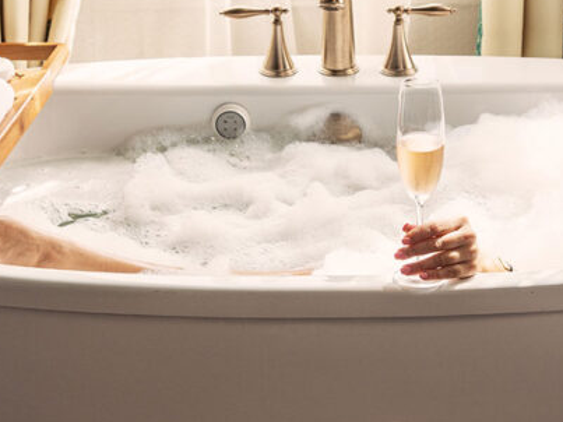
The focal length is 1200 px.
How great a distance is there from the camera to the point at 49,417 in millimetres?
1501

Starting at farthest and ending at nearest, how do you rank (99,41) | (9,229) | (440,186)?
(99,41) > (440,186) > (9,229)

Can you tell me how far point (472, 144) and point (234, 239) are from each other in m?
0.48

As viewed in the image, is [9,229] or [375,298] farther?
[9,229]

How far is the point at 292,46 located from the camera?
259 centimetres

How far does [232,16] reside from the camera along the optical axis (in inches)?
83.6

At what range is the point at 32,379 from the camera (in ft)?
4.87

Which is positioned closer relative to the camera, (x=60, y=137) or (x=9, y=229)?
(x=9, y=229)

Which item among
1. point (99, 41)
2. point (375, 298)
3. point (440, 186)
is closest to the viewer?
point (375, 298)

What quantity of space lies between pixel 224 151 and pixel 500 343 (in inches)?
36.3

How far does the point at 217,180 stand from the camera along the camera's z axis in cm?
212

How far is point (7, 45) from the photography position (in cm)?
226

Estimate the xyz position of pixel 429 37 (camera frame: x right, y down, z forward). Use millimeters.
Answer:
(332, -389, 2647)

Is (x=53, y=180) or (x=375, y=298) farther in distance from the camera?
(x=53, y=180)

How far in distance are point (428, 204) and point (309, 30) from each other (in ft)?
2.46

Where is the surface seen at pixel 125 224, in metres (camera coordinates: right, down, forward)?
(-0.27, 0.02, 2.05)

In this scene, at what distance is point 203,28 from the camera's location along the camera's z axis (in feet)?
8.38

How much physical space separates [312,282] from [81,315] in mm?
276

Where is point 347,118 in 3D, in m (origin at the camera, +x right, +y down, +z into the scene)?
(0.12, -0.17, 2.22)

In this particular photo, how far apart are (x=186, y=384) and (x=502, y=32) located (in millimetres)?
1321

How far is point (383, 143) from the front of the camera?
223cm

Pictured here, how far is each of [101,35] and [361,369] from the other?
1351mm

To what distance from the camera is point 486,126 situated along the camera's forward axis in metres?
2.16
